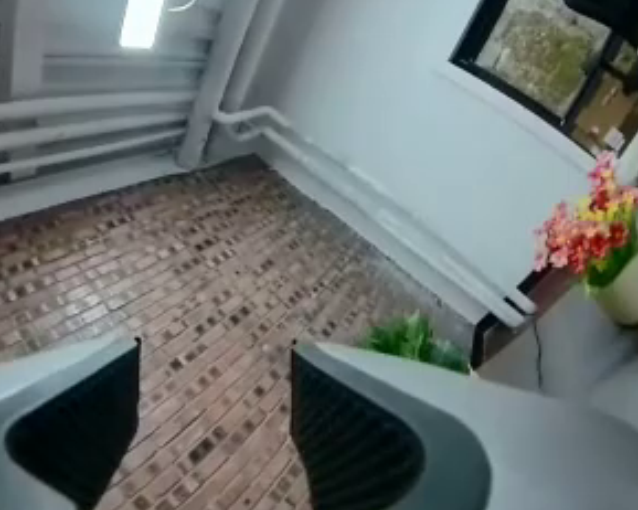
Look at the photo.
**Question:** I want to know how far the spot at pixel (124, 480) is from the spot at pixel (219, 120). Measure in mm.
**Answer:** Roughly 1982 millimetres in a straight line.

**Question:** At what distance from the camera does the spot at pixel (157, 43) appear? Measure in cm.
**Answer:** About 175 centimetres from the camera.

